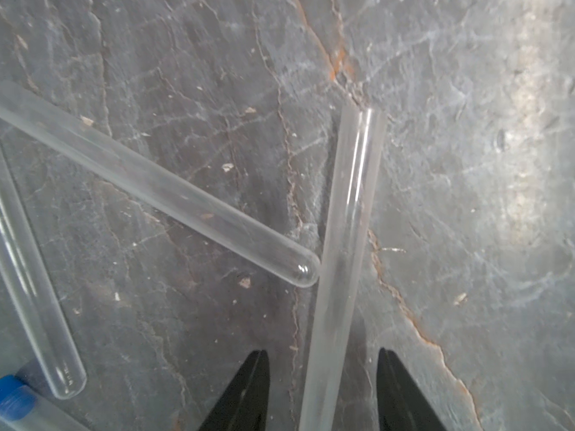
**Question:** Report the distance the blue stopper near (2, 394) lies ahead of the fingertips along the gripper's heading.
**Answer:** 29 mm

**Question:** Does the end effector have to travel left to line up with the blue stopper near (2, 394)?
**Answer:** yep

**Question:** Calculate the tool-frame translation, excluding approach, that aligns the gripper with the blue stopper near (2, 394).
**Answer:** left by 166 mm, down by 61 mm

